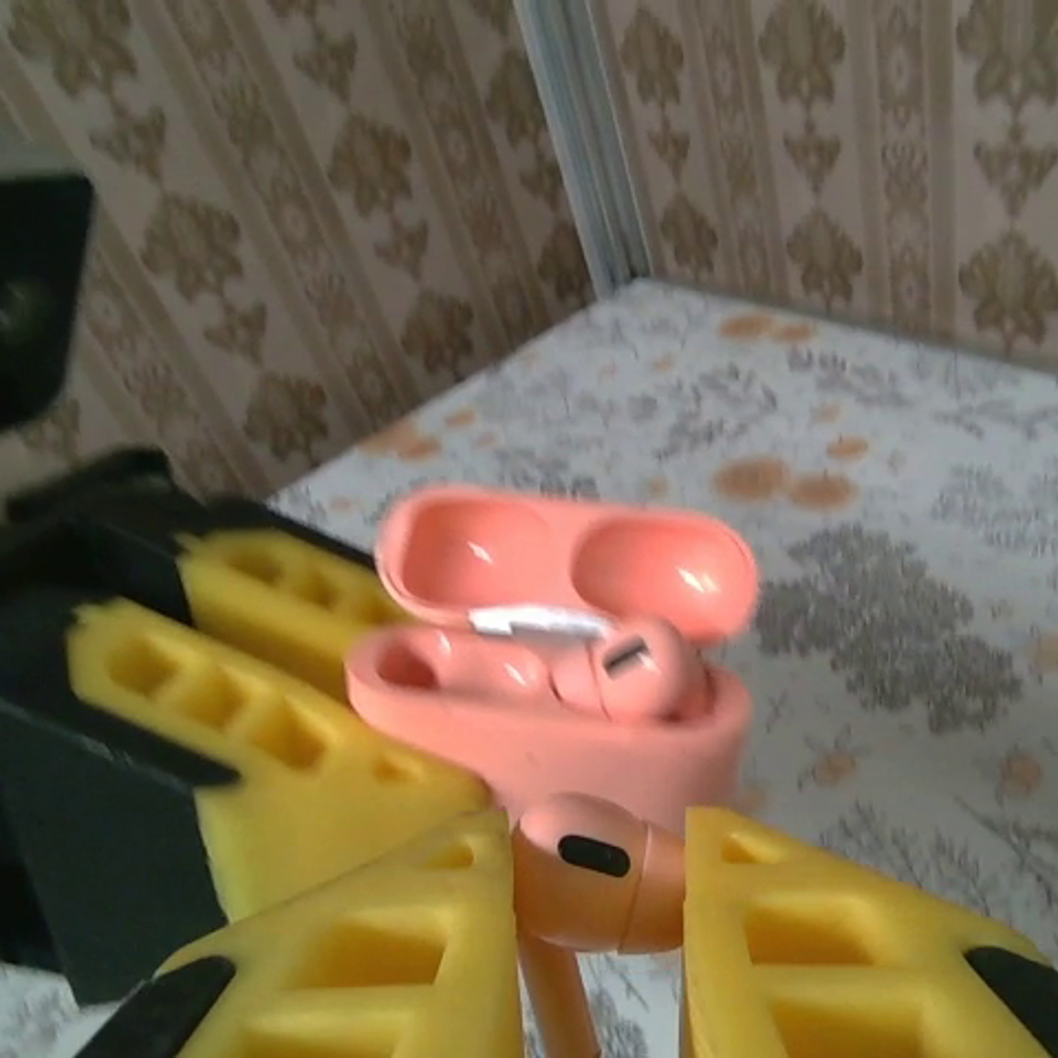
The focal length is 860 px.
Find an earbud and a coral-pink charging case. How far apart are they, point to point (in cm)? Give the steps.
Earbud: at (596, 869), depth ≈ 8.3 cm
Coral-pink charging case: at (474, 560), depth ≈ 13.9 cm
Offset across the image ≈ 3.3 cm
Depth offset = 13.9 - 8.3 = 5.6 cm
Straight-line distance = √(offset across the image² + depth offset²) = √(3.3² + 5.6²) = 6.5 cm
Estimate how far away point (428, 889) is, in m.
0.07
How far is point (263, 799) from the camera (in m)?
0.11
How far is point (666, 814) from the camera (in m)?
0.12
